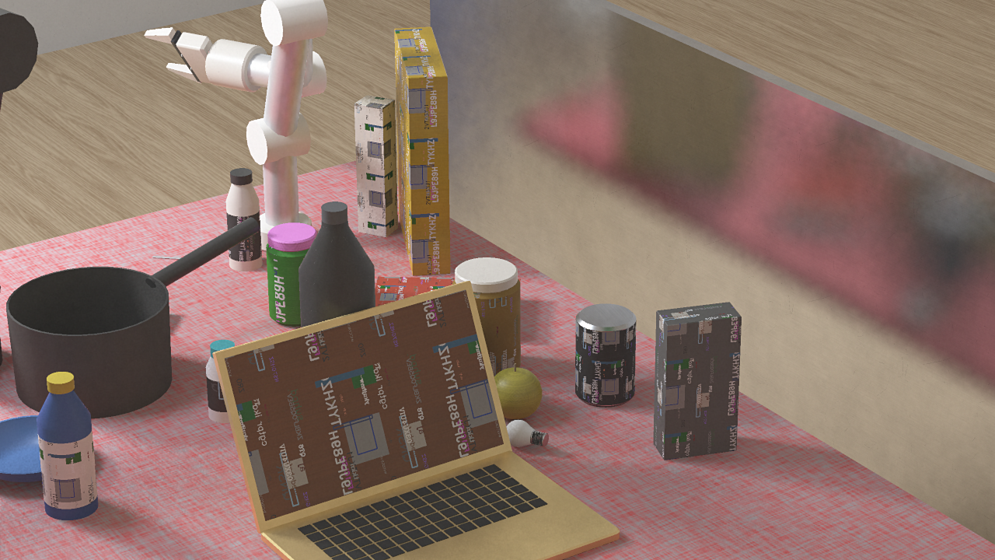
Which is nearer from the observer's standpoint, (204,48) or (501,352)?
(501,352)

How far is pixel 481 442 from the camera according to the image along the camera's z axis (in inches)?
116.89

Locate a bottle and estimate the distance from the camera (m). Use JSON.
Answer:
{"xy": [239, 212], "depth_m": 3.441}

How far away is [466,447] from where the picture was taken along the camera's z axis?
2958 mm

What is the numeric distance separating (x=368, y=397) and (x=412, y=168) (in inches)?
22.49

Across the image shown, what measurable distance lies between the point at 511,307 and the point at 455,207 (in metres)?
0.79

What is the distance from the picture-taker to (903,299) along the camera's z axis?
306.8 cm

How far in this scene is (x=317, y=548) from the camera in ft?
9.15

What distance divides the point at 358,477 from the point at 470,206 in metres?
1.05

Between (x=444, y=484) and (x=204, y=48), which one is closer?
(x=444, y=484)

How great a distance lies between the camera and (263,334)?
3301 millimetres

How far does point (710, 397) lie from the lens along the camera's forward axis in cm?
296.8

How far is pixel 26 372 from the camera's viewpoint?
10.154 ft

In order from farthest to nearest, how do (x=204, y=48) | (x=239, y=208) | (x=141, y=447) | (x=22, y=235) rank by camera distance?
1. (x=22, y=235)
2. (x=204, y=48)
3. (x=239, y=208)
4. (x=141, y=447)

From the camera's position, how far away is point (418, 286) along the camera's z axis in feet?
11.02

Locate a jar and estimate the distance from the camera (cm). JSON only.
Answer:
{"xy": [285, 270], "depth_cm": 328.1}

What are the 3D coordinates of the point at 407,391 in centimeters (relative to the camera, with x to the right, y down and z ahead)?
(-10.4, 12.9, 292.5)

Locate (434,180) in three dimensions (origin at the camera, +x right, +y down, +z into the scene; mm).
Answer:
(-85, -134, 3405)

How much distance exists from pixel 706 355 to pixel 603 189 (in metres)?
0.66
